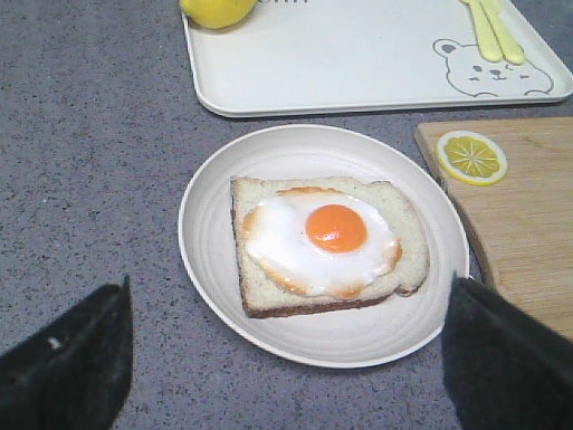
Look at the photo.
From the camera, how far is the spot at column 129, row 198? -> about 39.8 centimetres
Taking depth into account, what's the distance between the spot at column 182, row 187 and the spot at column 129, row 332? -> about 31.7 centimetres
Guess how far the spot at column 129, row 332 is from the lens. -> about 10.2 centimetres
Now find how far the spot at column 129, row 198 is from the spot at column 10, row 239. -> about 8.0 centimetres
